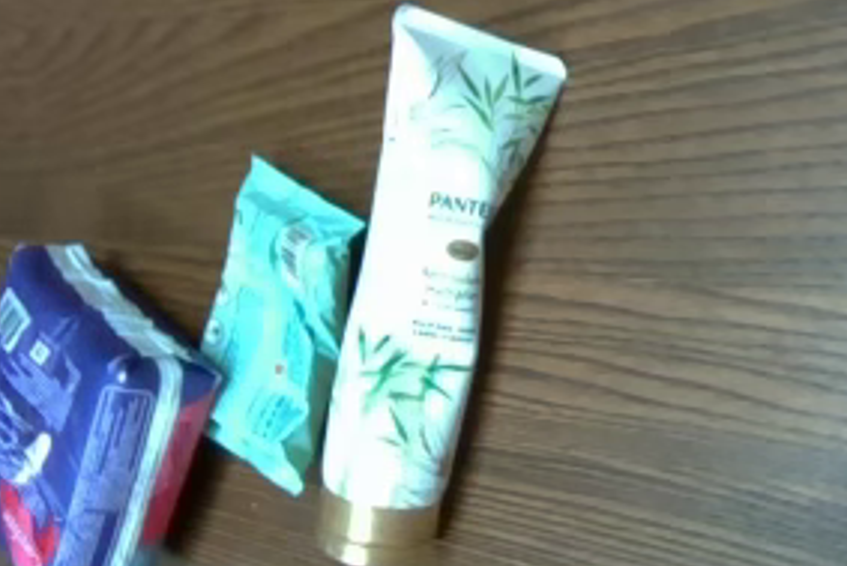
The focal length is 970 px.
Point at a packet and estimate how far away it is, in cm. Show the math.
Location: (270, 339)
Opposite edges: (245, 460), (305, 188)
Apparent size = sqrt((305 - 245)^2 + (460 - 188)^2) = 279 px
Actual size ≈ 12.4 cm
Distance from the camera = focal length * actual size / apparent size = 970 * 12.4 / 279 = 43.1 cm
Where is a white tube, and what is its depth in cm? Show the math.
Location: (471, 85)
Opposite edges: (393, 563), (482, 34)
Apparent size = sqrt((482 - 393)^2 + (563 - 34)^2) = 536 px
Actual size ≈ 20.7 cm
Distance from the camera = focal length * actual size / apparent size = 970 * 20.7 / 536 = 37.5 cm
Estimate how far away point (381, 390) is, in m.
0.369
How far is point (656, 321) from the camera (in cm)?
37.4
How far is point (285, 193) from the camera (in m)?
0.430
